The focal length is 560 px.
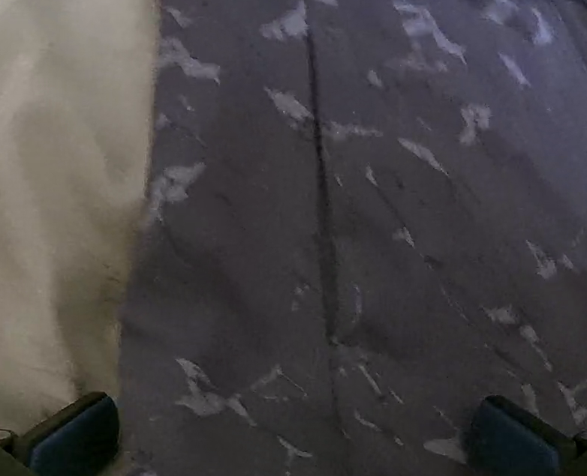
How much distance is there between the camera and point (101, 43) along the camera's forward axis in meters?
0.222

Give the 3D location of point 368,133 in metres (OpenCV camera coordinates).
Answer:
(0.029, -0.041, 0.213)

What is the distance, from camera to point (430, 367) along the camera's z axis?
0.169 meters

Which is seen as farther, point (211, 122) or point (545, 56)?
point (545, 56)

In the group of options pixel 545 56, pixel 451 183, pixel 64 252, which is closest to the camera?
pixel 64 252

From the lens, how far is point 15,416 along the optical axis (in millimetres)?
139

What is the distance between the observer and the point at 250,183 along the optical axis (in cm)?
18.7

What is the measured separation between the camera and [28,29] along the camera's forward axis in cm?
21.8

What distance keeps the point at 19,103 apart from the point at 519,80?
234mm

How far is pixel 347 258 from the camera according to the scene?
18.2 cm

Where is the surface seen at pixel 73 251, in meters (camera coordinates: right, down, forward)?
(-0.070, 0.004, 0.168)

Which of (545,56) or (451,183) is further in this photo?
(545,56)

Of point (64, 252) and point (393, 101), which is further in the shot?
point (393, 101)

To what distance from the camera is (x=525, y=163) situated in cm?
22.9

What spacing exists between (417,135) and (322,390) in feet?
0.378

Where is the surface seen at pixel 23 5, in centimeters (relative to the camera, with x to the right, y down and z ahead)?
(-12.8, -11.2, 22.6)

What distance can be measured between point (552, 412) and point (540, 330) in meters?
0.031

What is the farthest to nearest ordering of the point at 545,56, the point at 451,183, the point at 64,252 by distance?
the point at 545,56
the point at 451,183
the point at 64,252

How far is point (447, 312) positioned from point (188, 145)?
4.13 inches

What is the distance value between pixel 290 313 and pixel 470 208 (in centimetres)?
8.7

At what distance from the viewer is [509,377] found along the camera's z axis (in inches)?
6.86

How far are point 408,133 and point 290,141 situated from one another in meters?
0.051

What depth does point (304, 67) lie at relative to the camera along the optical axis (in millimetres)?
231
